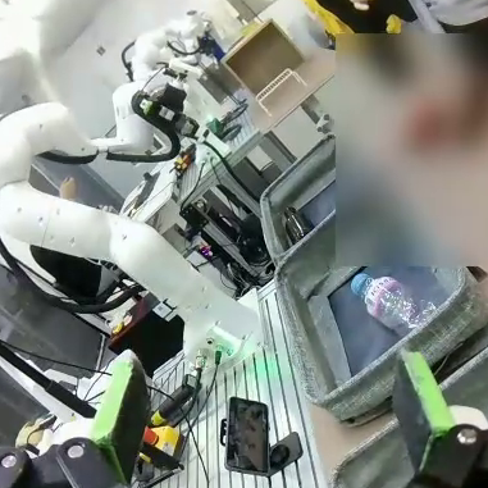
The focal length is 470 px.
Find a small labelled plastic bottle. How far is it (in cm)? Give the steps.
Pixel: (390, 301)
Opposite edges: (377, 319), (401, 284)
Apparent span = √((401 − 377)² + (319 − 284)²) = 42 px
Physical span ≈ 5.8 cm
Depth = focal length × physical span ÷ apparent span = 470 × 5.8 ÷ 42 = 64.9 cm
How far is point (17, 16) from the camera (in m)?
3.279
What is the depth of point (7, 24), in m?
3.250
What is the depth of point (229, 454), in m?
0.692
